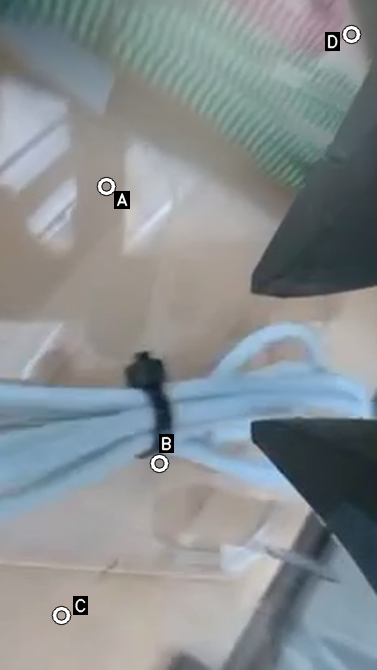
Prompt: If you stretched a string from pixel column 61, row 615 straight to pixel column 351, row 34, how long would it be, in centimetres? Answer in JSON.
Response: {"answer_cm": 17.0}

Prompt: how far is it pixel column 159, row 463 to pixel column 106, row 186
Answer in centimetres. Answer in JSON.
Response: {"answer_cm": 6.3}

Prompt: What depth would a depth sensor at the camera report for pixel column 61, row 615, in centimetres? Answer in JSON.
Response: {"answer_cm": 11.6}

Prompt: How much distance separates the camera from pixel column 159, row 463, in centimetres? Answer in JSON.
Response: {"answer_cm": 13.5}

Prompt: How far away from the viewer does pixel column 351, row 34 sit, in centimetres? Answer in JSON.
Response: {"answer_cm": 17.4}

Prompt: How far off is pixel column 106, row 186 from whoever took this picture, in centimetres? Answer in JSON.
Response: {"answer_cm": 12.6}

